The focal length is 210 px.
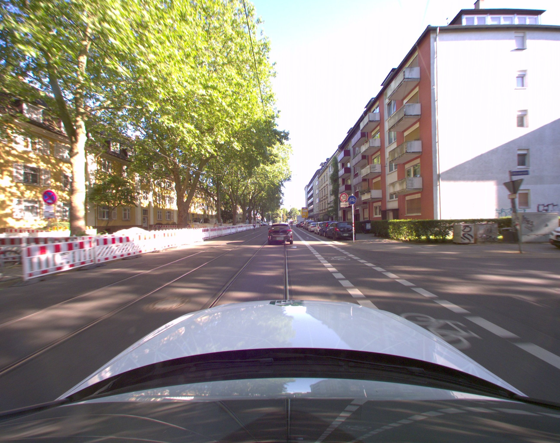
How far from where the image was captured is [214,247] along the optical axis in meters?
13.1

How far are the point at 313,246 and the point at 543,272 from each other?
846 centimetres

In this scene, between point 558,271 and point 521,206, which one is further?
point 521,206

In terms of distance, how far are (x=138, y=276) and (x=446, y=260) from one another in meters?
10.2

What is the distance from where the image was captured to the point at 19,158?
57.6 ft

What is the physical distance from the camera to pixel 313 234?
80.1 ft

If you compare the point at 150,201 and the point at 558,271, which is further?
the point at 150,201

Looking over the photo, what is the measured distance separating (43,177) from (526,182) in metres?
39.3

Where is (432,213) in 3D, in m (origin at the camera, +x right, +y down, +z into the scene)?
(10.56, -0.49, 14.87)

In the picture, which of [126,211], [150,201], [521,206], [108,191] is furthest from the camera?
[150,201]

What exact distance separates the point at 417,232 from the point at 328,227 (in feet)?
23.9

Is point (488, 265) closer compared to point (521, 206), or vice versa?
point (488, 265)

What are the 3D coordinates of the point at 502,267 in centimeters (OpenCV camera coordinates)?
(675, 144, 648)

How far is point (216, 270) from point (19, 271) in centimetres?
687

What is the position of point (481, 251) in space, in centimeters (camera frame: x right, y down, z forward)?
(865, 135, 919)

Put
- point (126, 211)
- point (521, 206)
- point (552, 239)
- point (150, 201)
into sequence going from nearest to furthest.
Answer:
1. point (552, 239)
2. point (521, 206)
3. point (126, 211)
4. point (150, 201)

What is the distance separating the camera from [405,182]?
1813 centimetres

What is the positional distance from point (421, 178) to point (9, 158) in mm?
32612

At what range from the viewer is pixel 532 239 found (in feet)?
37.2

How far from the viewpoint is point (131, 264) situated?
25.9 feet

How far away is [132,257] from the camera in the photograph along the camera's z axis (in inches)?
378

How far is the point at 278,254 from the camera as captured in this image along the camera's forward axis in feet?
31.4

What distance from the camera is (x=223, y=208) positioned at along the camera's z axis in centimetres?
7281
